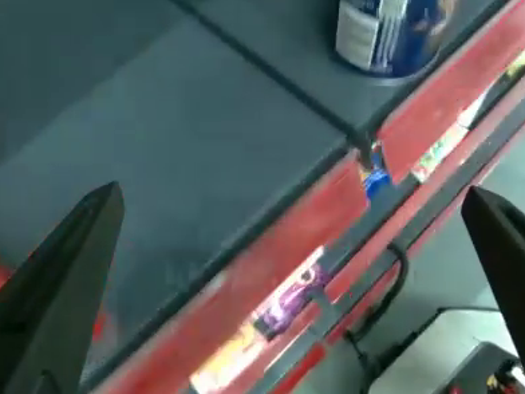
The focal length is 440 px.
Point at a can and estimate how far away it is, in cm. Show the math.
Position in the image: (395, 4)
Edges: (338, 24), (445, 24)
Span in pixels = 445 − 338 = 107 px
Real span ≈ 5.5 cm
Depth = focal length × real span / span in pixels = 440 × 5.5 / 107 = 22.6 cm
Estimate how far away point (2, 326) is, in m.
0.080
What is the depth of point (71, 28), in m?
0.295
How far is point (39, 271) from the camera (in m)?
0.091
